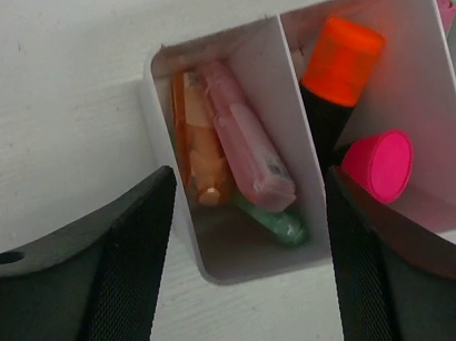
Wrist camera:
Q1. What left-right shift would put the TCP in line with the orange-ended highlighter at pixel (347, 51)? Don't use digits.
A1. four centimetres right

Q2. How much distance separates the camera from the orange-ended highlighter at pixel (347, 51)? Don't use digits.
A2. eighteen centimetres

